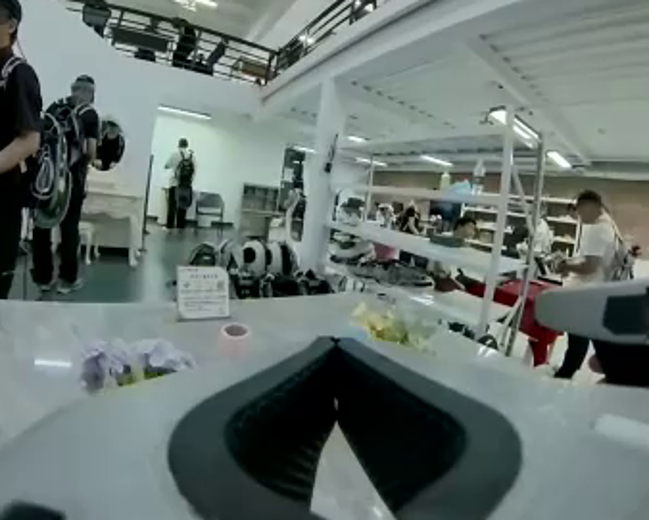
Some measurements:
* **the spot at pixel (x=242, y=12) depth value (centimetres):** 462
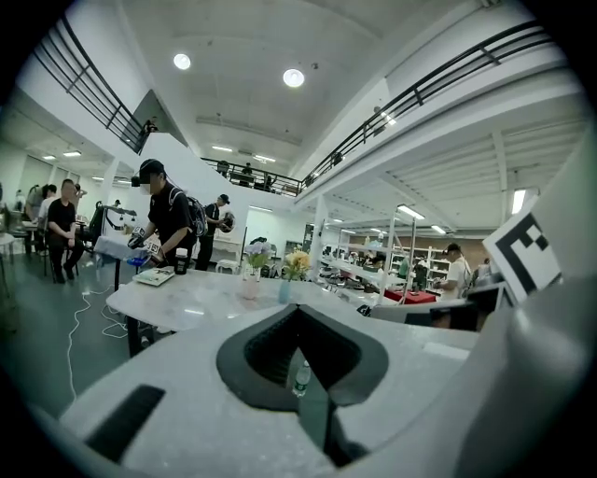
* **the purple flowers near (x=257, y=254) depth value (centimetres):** 68
